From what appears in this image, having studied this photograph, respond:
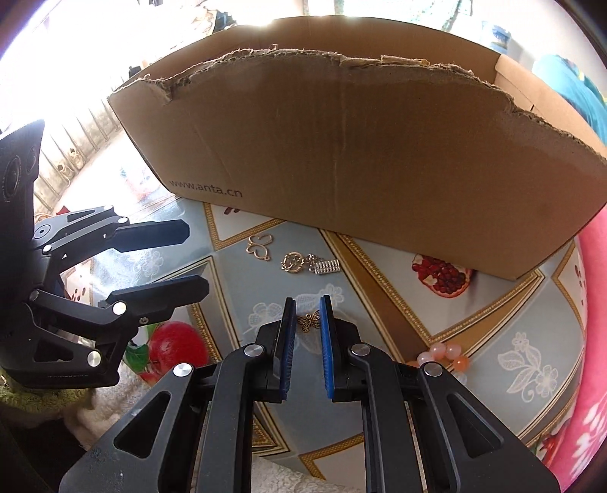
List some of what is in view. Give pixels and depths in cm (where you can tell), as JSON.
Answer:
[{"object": "silver ridged charm", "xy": [326, 266], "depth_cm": 14.9}, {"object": "pink bead bracelet", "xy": [442, 355]}, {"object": "small bronze butterfly charm", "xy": [308, 321], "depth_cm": 13.1}, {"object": "gold outline pendant", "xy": [260, 245], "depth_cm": 16.2}, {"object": "round gold charm", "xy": [292, 262], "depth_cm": 15.2}, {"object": "fruit-print tablecloth", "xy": [379, 303], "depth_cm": 13.4}]

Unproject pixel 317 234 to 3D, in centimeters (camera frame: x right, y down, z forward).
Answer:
(0.5, -1.0, 16.1)

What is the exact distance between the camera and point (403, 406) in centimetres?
4.6

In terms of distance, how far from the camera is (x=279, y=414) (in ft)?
0.35

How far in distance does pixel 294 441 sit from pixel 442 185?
0.15m

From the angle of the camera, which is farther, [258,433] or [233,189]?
[233,189]

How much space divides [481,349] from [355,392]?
11.0 cm

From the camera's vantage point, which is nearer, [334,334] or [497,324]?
[334,334]

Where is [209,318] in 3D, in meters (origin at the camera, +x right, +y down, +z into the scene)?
(-0.066, 0.045, 0.138)

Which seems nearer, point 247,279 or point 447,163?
point 447,163

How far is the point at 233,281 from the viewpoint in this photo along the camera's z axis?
0.492ft

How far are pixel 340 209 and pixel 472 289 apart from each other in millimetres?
104

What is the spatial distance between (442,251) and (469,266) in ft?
0.08

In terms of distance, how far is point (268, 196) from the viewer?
147 mm

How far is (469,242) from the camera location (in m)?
0.11

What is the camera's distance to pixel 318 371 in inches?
4.60

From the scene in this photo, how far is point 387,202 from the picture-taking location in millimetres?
114

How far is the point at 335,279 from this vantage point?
0.14 metres
